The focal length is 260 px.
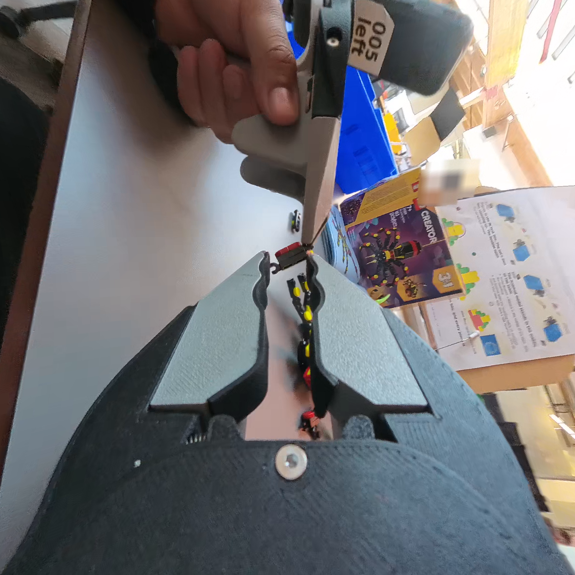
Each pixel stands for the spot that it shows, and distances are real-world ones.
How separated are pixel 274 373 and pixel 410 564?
6.56 inches

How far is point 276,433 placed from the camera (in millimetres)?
186

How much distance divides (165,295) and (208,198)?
85 millimetres

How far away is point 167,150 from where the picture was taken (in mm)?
171

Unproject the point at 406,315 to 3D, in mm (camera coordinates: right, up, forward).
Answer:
(195, -46, 431)

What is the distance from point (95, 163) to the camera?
129 millimetres

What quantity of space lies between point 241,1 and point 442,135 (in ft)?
7.499

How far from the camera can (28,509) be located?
85mm

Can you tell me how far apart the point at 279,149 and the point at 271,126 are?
0.016 metres

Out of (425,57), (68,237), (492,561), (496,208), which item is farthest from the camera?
(496,208)

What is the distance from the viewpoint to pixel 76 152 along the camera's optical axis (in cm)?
12.3

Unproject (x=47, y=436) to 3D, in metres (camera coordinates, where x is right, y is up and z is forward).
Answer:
(-0.082, -0.051, 0.092)

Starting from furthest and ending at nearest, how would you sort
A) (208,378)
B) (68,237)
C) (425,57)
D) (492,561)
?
1. (425,57)
2. (68,237)
3. (208,378)
4. (492,561)

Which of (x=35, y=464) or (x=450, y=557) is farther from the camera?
(x=35, y=464)

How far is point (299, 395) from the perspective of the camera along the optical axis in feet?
0.725

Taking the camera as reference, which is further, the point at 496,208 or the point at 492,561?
the point at 496,208

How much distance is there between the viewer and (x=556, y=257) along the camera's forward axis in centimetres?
44.2

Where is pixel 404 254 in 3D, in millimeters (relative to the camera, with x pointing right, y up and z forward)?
(174, 50, 389)

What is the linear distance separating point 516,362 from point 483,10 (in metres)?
6.979

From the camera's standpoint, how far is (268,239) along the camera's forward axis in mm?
245

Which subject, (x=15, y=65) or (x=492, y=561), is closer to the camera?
(x=492, y=561)

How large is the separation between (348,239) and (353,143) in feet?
0.496

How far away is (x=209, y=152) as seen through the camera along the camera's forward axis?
20.6 centimetres
